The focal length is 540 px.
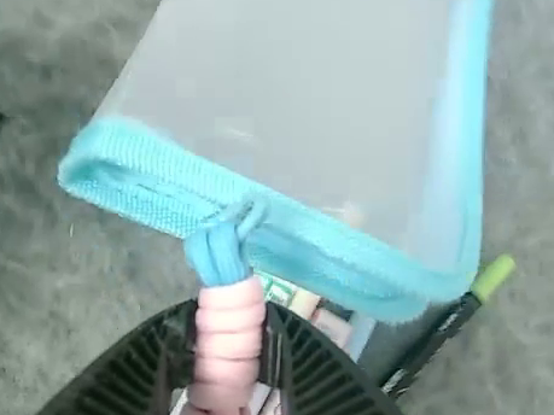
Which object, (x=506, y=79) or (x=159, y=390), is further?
(x=506, y=79)

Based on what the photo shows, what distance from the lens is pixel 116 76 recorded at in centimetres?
22.9

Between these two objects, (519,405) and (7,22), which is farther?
(519,405)

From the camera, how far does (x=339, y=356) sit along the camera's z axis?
4.31 inches

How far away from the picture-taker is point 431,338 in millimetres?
240

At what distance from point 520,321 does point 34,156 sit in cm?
22.9

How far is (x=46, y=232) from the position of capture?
213 mm

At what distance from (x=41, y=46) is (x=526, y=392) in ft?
0.862

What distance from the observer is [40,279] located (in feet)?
0.689

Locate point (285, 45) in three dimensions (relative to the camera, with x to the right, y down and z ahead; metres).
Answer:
(0.003, -0.067, 0.230)

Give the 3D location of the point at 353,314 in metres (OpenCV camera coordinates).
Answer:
(0.033, 0.047, 0.236)

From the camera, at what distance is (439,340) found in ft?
0.787

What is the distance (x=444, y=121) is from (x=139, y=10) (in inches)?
5.53

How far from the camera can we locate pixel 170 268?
0.223 meters

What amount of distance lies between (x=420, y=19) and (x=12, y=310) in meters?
0.214

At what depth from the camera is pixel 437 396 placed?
0.243 metres

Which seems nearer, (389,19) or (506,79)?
(389,19)

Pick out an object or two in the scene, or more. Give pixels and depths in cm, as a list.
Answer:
- green-tipped pen (448, 317): 24.4 cm
